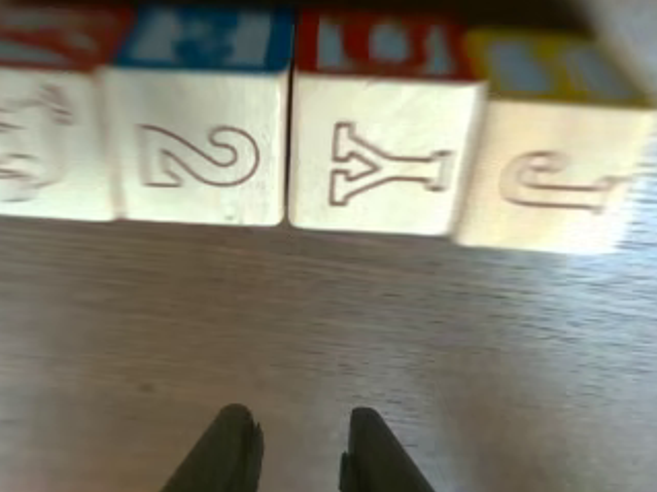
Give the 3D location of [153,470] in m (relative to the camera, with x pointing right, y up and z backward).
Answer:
(-0.058, -0.074, -0.225)

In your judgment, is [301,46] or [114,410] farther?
[114,410]

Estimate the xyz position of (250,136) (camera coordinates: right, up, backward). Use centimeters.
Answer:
(-1.3, 1.8, -10.9)

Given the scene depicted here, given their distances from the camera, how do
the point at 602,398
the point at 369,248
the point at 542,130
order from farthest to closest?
the point at 602,398
the point at 369,248
the point at 542,130

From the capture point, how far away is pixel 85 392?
199mm

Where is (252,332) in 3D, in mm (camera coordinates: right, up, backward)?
(-21, -23, -183)

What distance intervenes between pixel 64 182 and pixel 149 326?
74 millimetres

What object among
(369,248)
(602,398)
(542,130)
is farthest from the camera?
(602,398)

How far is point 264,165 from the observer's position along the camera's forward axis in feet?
0.369

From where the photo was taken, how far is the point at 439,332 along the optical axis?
18.3 cm

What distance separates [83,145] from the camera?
11.0cm

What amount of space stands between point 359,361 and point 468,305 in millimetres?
35

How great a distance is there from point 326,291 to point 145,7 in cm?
8.3

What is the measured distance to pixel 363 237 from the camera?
162 millimetres

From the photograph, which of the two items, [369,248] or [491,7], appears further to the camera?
[369,248]

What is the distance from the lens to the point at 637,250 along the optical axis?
16.4 centimetres

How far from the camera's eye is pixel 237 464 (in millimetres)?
78

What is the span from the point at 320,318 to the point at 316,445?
0.056 metres

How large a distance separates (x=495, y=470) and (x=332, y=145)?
153 mm

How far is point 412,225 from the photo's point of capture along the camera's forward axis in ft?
0.397

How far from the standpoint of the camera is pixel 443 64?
109mm

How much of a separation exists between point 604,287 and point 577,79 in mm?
75

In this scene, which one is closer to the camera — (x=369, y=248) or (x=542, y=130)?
(x=542, y=130)
